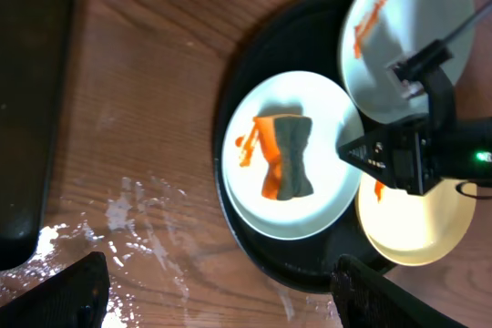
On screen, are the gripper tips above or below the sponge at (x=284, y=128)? Below
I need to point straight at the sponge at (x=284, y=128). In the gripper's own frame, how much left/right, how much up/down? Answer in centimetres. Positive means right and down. (6.4, 2.8)
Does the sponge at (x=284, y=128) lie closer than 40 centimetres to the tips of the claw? Yep
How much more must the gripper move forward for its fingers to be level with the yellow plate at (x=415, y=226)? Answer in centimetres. 26.0
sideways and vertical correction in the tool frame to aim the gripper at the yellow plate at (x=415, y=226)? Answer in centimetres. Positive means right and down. (27.1, 18.6)
